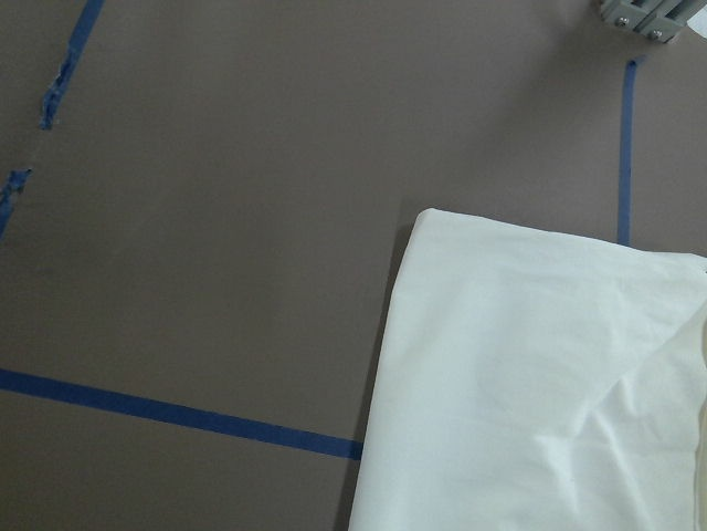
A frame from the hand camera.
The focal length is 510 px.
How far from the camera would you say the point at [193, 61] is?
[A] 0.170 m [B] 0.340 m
[B] 0.340 m
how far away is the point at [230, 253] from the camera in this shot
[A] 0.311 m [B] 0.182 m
[A] 0.311 m
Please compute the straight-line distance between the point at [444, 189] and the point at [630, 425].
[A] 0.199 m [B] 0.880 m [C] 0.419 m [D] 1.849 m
[A] 0.199 m
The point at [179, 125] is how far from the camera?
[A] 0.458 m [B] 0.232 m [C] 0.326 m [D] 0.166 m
[C] 0.326 m
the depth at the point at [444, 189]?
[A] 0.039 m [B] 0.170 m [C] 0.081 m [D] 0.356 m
[D] 0.356 m
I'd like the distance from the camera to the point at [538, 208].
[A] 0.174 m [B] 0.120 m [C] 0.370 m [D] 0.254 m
[C] 0.370 m
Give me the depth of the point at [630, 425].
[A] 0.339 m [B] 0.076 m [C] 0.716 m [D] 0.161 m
[A] 0.339 m
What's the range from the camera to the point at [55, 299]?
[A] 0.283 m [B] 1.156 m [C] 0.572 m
[A] 0.283 m
